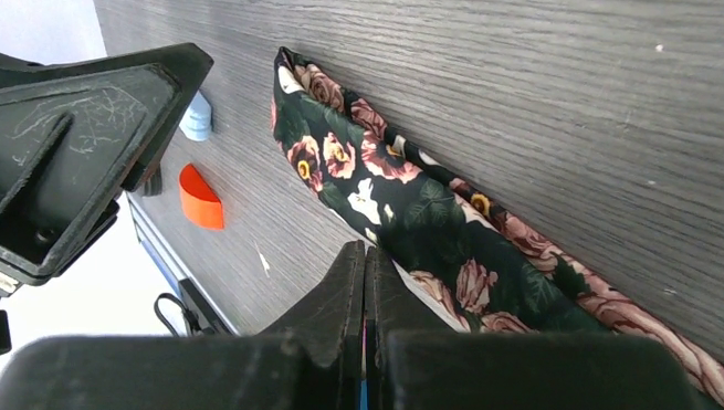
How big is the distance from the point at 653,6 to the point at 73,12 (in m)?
0.589

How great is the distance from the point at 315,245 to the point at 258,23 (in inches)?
4.01

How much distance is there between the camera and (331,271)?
0.119m

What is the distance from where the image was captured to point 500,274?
0.120 metres

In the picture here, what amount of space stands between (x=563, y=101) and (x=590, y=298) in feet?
0.149

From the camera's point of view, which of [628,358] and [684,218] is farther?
[684,218]

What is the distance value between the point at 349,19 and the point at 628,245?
107mm

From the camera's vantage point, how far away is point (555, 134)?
0.108 meters

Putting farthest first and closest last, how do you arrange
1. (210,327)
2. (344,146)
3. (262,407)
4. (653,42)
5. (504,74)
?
1. (210,327)
2. (344,146)
3. (504,74)
4. (653,42)
5. (262,407)

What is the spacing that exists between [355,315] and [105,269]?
66.5cm

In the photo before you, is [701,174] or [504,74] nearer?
[701,174]

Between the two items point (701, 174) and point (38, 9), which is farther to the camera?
point (38, 9)

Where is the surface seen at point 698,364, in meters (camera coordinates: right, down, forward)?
(0.067, 0.032, 0.092)

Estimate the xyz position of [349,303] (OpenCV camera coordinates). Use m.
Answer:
(-0.002, 0.020, 0.096)

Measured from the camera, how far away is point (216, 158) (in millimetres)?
303

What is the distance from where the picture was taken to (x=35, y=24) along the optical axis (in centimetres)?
50.1

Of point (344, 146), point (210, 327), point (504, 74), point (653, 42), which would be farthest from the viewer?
point (210, 327)

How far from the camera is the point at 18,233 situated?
0.547 feet

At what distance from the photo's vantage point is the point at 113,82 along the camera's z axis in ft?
0.508

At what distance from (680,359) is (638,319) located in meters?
0.010

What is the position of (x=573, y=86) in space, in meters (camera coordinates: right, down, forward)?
(0.045, -0.025, 0.101)

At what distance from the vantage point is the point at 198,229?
38.9 cm

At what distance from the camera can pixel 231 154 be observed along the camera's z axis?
28.0 centimetres
